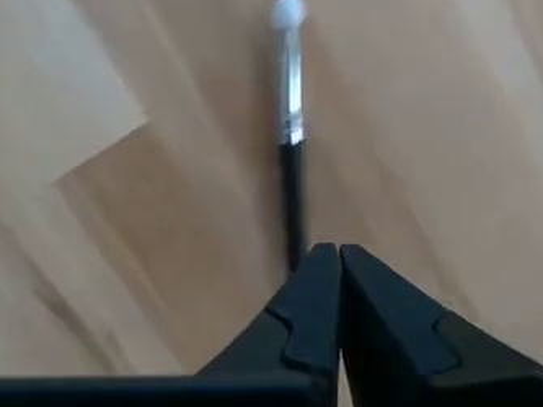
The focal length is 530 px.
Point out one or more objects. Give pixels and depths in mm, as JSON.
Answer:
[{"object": "white-tipped brush", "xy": [289, 91], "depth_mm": 142}]

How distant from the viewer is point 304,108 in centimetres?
14.4

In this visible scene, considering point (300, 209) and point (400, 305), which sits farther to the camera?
point (300, 209)

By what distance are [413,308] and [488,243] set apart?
8.7 cm

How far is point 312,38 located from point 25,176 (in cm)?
8.7

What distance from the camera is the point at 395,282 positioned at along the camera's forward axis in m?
0.085

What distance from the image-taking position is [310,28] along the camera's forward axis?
14.0 cm

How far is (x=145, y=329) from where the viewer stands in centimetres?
15.6

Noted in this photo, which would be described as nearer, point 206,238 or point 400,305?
point 400,305

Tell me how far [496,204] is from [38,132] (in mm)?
130

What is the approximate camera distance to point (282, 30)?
0.140 m

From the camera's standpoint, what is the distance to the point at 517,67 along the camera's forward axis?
0.141 metres

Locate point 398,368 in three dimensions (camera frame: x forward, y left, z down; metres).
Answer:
(0.067, -0.016, 0.021)

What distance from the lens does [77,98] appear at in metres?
0.144

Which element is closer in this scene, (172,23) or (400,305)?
(400,305)

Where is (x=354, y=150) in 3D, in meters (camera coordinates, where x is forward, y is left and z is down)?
(0.146, -0.023, -0.015)

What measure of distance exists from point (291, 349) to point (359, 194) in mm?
90

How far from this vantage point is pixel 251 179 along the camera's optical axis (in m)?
0.148
